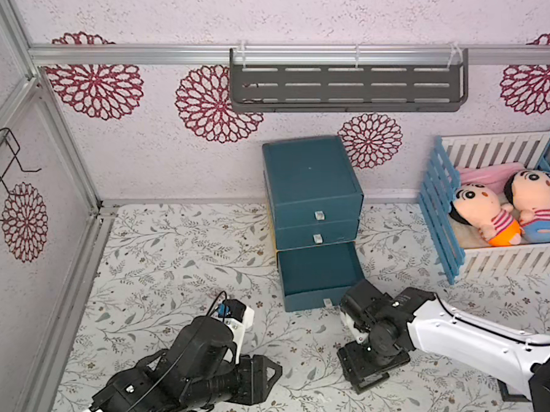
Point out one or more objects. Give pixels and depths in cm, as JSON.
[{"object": "plush doll orange shorts", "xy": [498, 222], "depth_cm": 104.3}, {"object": "blue white toy crib", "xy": [494, 204], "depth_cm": 104.5}, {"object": "plush doll blue shorts", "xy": [533, 193], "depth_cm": 104.2}, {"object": "pink crib blanket", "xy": [496, 175], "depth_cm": 114.8}]
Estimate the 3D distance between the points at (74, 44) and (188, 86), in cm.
24.0
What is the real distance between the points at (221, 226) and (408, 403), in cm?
62.0
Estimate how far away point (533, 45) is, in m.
0.962
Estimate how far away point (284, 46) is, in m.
0.948
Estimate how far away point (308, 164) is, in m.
1.011
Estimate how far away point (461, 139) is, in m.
1.099
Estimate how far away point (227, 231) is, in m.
1.180
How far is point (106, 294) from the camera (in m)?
1.059
